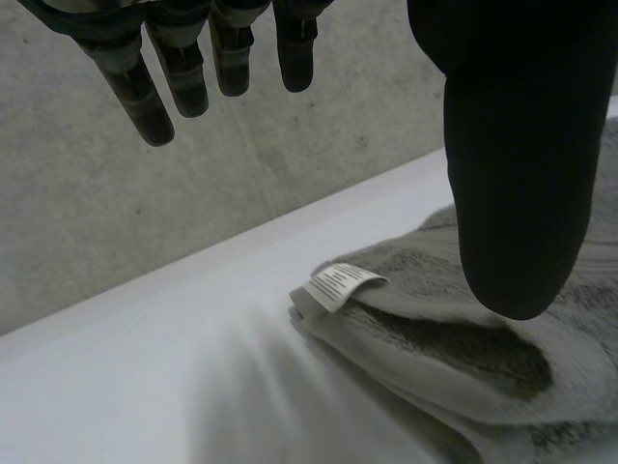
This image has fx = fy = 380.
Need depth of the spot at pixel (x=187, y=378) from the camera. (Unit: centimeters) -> 26.2 centimeters
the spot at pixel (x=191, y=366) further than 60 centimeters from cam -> No
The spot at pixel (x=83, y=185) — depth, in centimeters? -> 57.7 centimeters
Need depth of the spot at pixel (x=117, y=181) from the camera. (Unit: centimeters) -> 59.3 centimeters
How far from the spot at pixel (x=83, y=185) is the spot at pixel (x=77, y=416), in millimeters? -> 420 millimeters
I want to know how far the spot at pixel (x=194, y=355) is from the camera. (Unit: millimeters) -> 290 millimeters
